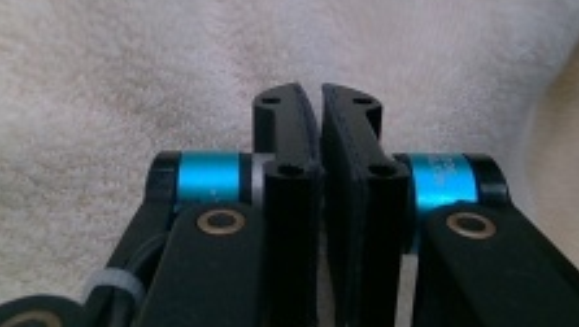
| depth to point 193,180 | 84 mm |
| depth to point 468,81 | 164 mm |
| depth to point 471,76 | 165 mm |
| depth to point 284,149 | 89 mm |
